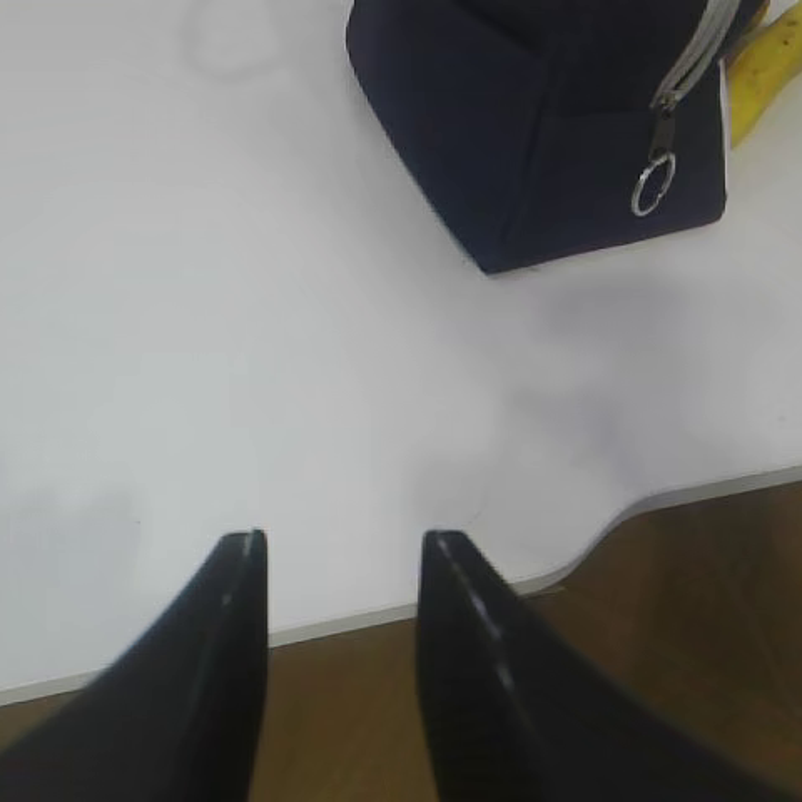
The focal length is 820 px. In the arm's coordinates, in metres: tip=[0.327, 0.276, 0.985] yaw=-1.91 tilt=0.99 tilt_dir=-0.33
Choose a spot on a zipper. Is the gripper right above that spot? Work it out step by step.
Zipper: at (689, 67)
Where the gripper would land: below the image
Gap right in the image ≈ 0.150 m
Gap up in the image ≈ 0.277 m
Image right, in the arm's axes = (cos(yaw), sin(yaw)) = (cos(-1.91), sin(-1.91)) = (-0.333, -0.943)
Image up, in the arm's axes = (-sin(yaw), cos(yaw)) = (0.943, -0.333)
Move = gap right × image right + gap up × image up = 0.150 × (-0.333, -0.943) + 0.277 × (0.943, -0.333) = (0.211, -0.234) m
Target = tip + move = (0.327, 0.276) + (0.211, -0.234) = (0.538, 0.042) m
Distance to move = √(0.211² + (-0.234)²) = 0.315 m
Lined up (within 0.02 m)? 0.315 ≥ 0.02, so no
